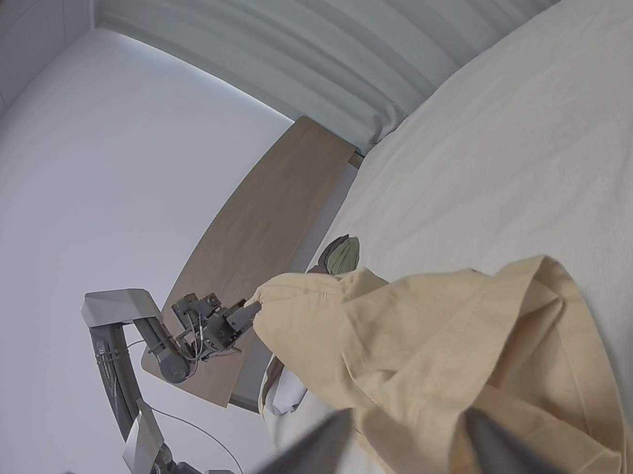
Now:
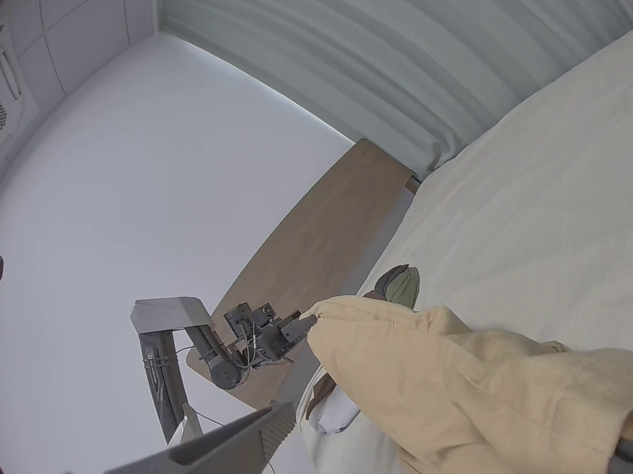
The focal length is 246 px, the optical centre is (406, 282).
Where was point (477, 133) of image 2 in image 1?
[418, 103]
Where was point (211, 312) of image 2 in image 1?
[160, 304]
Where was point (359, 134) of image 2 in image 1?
[299, 112]
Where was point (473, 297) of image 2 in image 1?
[404, 252]
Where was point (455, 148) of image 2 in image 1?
[396, 119]
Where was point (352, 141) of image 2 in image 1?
[291, 120]
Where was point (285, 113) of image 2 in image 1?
[222, 97]
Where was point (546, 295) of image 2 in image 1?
[470, 235]
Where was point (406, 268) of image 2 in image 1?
[346, 238]
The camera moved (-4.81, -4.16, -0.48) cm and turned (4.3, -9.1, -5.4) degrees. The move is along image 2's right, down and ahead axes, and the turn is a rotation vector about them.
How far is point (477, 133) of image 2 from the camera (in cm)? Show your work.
Match in image 1: (418, 103)
Lens distortion: too large to triangulate
Depth by eye ≈ 111.7 cm
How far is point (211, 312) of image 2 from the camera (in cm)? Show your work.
Match in image 1: (160, 304)
Lens distortion: too large to triangulate
Depth by eye ≈ 87.8 cm
